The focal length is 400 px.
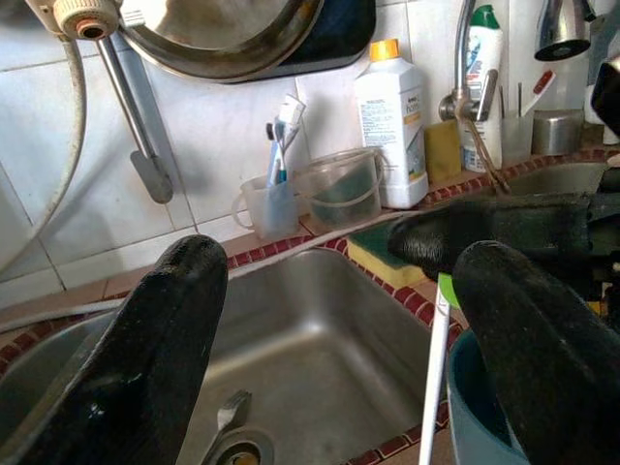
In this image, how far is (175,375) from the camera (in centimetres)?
6.8

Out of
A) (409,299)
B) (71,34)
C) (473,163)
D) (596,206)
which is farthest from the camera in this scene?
(473,163)

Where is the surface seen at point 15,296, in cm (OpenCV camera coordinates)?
(-39.7, 9.0, 51.8)

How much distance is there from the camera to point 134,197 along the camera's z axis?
1.751 feet

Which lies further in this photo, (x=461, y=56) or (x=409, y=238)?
(x=461, y=56)

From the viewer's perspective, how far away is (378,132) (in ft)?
1.816

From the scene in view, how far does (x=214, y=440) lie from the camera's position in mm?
461

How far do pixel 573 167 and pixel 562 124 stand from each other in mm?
77

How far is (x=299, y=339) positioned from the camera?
56.9cm

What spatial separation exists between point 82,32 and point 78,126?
15.7 centimetres

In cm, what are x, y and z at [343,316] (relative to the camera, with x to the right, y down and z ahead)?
(4.5, 11.9, 53.9)

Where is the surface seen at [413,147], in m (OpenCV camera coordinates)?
(0.146, -0.118, 0.556)

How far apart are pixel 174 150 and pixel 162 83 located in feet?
0.284

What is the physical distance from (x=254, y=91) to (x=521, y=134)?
0.458 metres

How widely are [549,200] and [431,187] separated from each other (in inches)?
20.50

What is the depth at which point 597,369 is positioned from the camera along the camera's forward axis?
59 mm

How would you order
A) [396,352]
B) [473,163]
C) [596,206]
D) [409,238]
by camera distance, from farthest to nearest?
1. [473,163]
2. [396,352]
3. [409,238]
4. [596,206]

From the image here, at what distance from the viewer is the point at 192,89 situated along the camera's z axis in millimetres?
520

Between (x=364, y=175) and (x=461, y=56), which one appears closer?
(x=364, y=175)

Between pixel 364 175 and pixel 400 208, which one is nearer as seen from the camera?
pixel 364 175

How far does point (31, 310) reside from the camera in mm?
498

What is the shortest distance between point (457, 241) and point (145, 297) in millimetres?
114

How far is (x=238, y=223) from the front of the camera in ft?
1.924
